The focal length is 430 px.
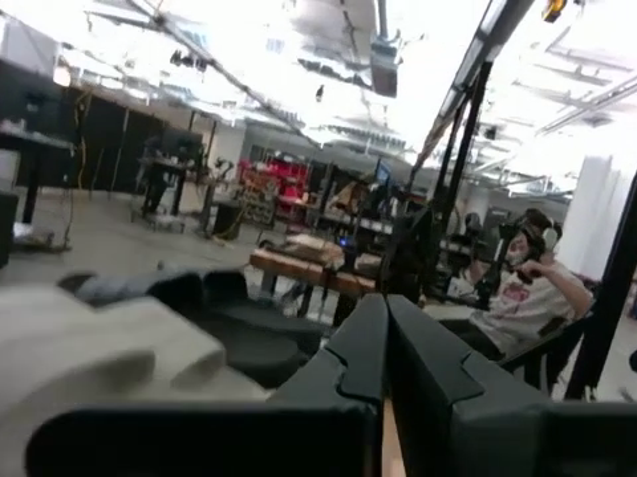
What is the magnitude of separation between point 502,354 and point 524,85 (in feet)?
12.22

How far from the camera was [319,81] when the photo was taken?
5490mm

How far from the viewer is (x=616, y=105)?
4286 millimetres

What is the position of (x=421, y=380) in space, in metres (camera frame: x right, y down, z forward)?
(0.017, 0.023, 0.068)

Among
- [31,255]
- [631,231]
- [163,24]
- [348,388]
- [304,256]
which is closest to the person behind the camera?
[348,388]

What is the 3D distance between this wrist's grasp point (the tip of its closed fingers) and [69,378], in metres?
0.15

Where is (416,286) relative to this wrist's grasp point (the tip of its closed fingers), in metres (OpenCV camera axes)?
(0.130, 0.054, 0.537)

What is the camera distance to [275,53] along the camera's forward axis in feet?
18.14

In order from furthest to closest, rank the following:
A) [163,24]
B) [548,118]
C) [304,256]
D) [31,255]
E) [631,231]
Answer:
[163,24], [548,118], [31,255], [304,256], [631,231]

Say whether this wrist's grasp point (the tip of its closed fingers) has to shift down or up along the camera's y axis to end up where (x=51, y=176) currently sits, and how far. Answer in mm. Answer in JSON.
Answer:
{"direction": "up", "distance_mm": 641}

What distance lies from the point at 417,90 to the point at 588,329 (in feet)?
16.06

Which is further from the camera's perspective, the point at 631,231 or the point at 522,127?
the point at 522,127

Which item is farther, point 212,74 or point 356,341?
point 212,74

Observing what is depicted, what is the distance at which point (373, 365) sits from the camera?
0.07 metres

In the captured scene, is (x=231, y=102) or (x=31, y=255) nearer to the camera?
(x=31, y=255)

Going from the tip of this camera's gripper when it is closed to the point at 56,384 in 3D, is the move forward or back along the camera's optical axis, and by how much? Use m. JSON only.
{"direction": "forward", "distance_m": 0.074}

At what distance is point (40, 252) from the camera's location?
384.8 cm

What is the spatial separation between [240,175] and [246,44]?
1.64m

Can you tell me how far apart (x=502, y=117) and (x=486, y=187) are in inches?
32.30

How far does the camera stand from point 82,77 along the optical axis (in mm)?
5387

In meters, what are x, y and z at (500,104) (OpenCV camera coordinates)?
(2.086, -1.539, 4.755)

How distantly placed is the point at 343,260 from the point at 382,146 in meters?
3.49

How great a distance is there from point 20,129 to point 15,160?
53.2cm

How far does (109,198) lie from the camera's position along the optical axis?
225.57 inches

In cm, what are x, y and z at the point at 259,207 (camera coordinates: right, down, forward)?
(-76.4, -41.0, 577.0)

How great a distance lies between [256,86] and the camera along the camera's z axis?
5.66 metres

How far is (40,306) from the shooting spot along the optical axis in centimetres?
22.6
